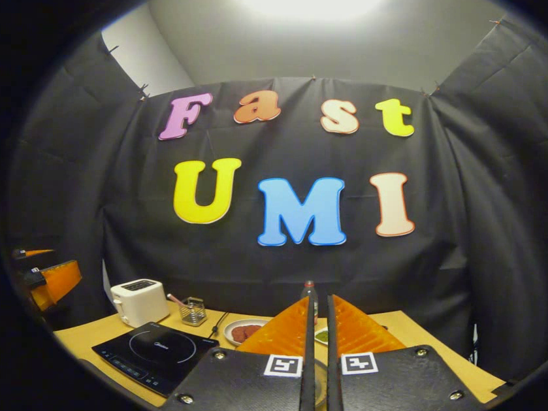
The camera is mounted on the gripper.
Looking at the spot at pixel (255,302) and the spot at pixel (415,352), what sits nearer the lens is the spot at pixel (415,352).
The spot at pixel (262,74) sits 225.1 cm from the camera.
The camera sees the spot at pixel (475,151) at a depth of 53.0 cm.
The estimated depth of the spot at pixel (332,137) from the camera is 88.1 cm.
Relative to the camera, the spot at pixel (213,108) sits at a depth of 101.3 cm.
